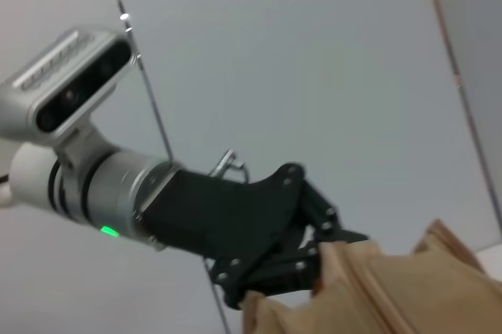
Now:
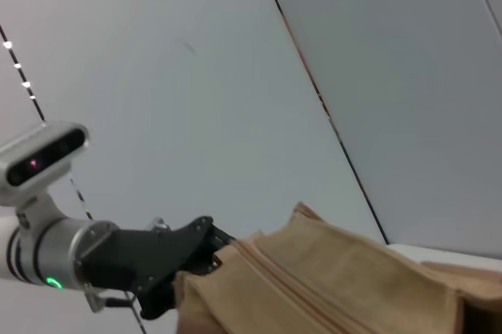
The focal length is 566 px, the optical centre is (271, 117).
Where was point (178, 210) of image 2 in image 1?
[268, 170]
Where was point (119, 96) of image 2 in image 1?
[216, 35]
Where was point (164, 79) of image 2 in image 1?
[268, 20]
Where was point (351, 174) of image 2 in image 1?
[473, 153]
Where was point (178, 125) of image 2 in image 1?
[278, 74]
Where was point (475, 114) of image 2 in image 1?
out of view
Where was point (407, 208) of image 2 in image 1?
out of view
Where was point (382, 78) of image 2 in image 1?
out of view
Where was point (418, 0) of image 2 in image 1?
out of view
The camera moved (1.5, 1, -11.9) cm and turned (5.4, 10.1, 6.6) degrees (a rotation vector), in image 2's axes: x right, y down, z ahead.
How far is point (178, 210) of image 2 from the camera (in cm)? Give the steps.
Same point in image 1: (268, 170)
Lens distortion: small
Without the rotation = (268, 170) rotated by (-5.4, -10.1, -6.6) degrees = (176, 232)
Parallax in y = 232 - 210 = 22 px
Pixels from centre = 232 - 117 = 115 px
Depth = (focal length * move down - pixels from centre * move ahead) / parallax = (566 * 1 - 115 * (-11.9)) / 22 = (566 - (-1368.5)) / 22 = 1934.5 / 22 = 87.9 cm
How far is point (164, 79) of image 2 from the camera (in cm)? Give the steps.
Same point in image 1: (268, 20)
Lens distortion: small
Without the rotation = (268, 20) rotated by (-5.4, -10.1, -6.6) degrees = (160, 80)
Parallax in x = 160 - 164 = -4 px, too small to triangulate
Depth ≈ 87.9 cm
